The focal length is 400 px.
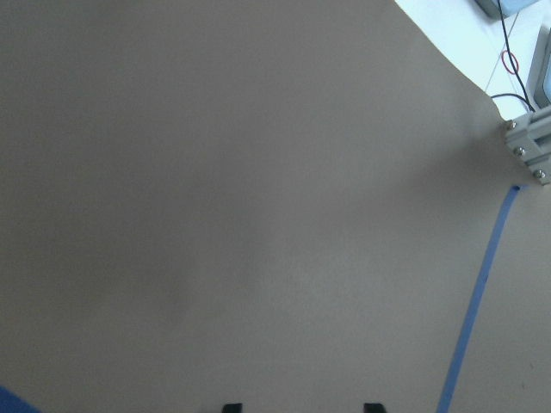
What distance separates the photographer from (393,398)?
0.918 ft

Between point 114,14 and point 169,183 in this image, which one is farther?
point 114,14

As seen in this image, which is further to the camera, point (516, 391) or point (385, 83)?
point (385, 83)

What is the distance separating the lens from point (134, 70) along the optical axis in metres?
0.28

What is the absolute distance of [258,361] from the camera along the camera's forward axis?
24.8 centimetres

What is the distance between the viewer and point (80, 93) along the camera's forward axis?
10.01 inches

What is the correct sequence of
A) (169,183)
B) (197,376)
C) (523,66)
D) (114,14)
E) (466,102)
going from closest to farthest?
(197,376), (169,183), (114,14), (466,102), (523,66)

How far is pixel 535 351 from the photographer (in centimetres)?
35.8

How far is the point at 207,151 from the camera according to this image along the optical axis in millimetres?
281

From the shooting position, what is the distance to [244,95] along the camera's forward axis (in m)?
0.31

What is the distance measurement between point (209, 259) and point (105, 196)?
0.07m

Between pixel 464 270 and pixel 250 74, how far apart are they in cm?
24.9

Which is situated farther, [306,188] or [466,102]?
[466,102]

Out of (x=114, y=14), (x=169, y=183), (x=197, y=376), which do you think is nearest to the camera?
(x=197, y=376)

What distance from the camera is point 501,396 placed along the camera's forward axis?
32.3cm

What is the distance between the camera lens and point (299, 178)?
0.31 meters

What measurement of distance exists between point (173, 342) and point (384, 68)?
31.8cm

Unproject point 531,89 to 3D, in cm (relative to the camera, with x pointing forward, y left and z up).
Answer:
(53.2, -34.1, 16.0)

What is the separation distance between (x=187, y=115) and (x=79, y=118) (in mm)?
69

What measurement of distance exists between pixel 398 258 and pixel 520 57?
0.41 m

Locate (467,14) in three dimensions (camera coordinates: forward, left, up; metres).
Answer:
(0.523, -0.252, 0.256)

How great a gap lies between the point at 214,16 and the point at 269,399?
286 mm

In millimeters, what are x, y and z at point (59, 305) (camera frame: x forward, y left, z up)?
(212, 114, -51)
